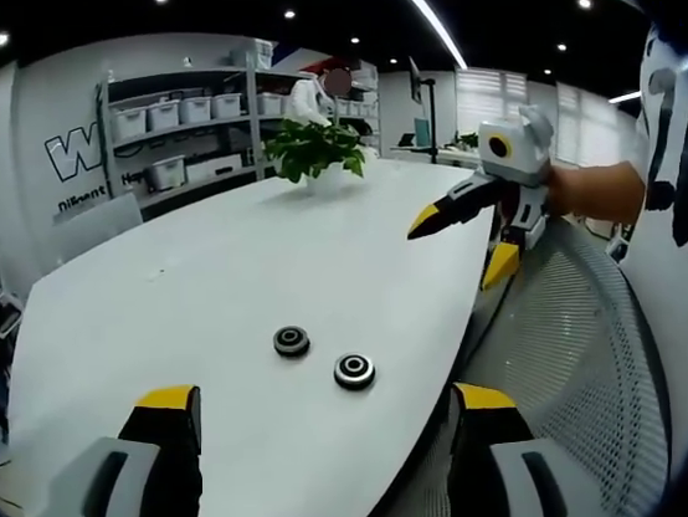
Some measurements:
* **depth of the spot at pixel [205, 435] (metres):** 0.193
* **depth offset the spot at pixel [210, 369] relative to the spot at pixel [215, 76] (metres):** -1.665
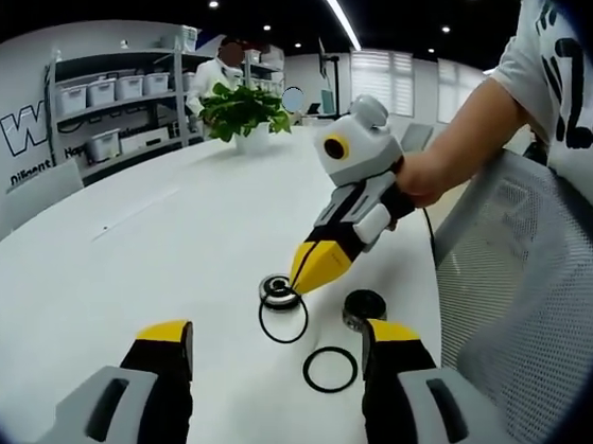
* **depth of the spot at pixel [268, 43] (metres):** 3.614
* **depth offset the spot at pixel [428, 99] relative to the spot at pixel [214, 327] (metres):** 3.926
